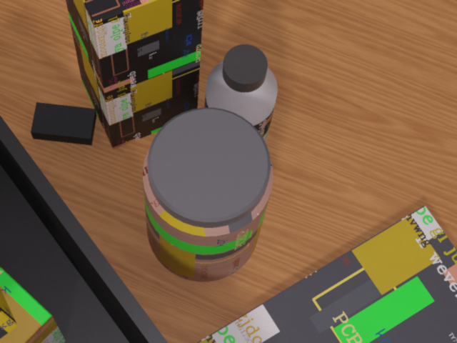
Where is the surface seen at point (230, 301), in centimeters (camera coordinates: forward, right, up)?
(70.4, 0.2, -9.5)

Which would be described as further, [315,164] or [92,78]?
[315,164]

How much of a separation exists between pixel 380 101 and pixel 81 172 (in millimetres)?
244

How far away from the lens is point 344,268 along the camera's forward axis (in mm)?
703

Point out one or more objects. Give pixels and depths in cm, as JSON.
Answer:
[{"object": "block", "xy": [63, 123], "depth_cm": 73.4}]

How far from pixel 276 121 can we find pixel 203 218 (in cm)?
19.7

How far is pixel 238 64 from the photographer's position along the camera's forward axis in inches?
25.29

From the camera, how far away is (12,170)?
67.0 cm

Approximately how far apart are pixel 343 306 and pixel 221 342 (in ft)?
0.302

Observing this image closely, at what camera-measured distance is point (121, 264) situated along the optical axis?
71.0 cm

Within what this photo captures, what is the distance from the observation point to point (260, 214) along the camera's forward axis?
61.1 cm

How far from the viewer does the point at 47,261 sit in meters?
0.704

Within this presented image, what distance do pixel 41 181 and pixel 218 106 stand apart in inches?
5.40

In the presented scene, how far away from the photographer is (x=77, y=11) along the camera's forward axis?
2.008ft

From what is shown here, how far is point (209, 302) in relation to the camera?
703 mm

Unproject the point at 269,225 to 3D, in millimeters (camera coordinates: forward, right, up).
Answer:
(727, 31, -41)

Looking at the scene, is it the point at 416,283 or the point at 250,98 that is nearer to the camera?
the point at 250,98

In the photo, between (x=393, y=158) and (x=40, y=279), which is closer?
(x=40, y=279)
